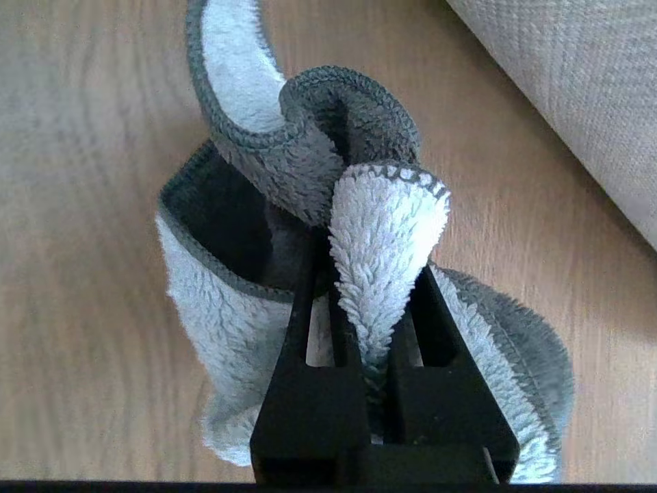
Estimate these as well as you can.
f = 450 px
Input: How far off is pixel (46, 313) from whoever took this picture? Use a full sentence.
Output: Looking through the camera, pixel (46, 313) is about 186 millimetres away.
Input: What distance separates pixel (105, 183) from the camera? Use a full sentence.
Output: The estimated depth of pixel (105, 183) from the camera is 195 millimetres.
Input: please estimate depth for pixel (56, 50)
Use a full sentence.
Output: Pixel (56, 50) appears at a camera distance of 184 millimetres.
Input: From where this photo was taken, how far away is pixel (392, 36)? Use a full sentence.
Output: By my estimate, pixel (392, 36) is 253 millimetres from the camera.
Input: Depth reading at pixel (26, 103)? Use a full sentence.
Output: Pixel (26, 103) is at a depth of 180 millimetres.
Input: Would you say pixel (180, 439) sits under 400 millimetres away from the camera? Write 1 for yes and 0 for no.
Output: 1
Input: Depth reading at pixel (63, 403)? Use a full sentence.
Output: In this image, the depth of pixel (63, 403) is roughly 190 millimetres.
